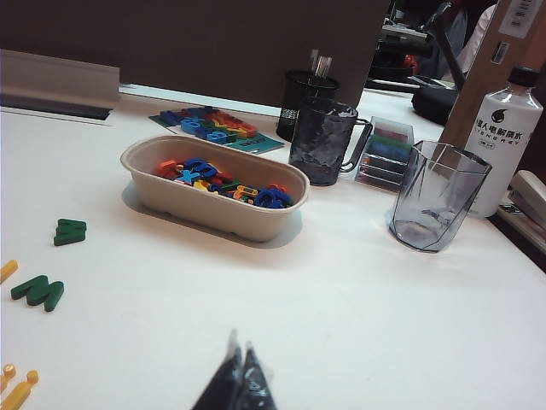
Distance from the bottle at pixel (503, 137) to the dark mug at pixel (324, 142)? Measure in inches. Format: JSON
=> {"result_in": 8.4}
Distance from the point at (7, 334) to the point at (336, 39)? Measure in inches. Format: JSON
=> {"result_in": 24.3}
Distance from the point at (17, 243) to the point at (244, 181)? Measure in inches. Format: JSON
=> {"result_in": 8.9}
